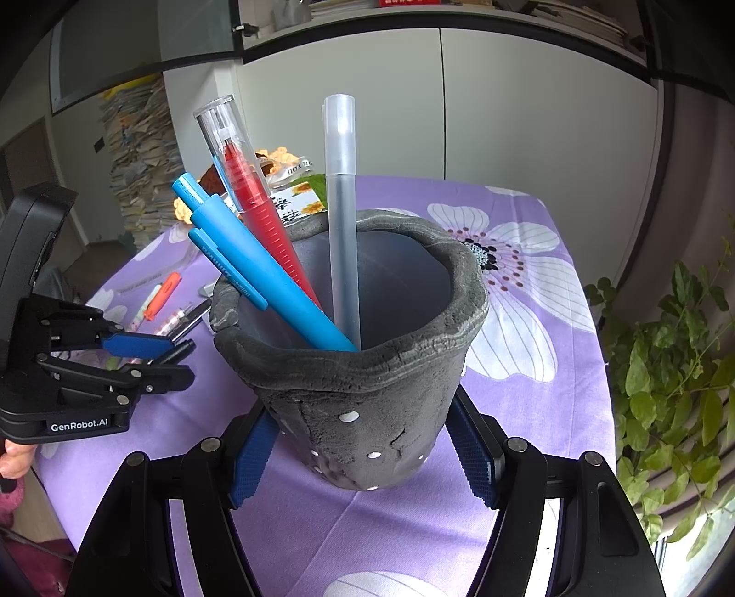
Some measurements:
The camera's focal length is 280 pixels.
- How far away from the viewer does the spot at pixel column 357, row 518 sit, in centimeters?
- I'd say 10 centimeters.
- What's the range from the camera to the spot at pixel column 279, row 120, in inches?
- Approximately 23 inches.
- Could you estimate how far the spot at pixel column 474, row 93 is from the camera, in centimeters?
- The camera is 42 centimeters from the spot at pixel column 474, row 93.
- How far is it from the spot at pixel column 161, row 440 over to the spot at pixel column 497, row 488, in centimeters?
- Around 19 centimeters, point to point.
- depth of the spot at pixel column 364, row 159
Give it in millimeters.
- About 611 millimeters.
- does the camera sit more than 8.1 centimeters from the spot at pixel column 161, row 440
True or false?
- True.
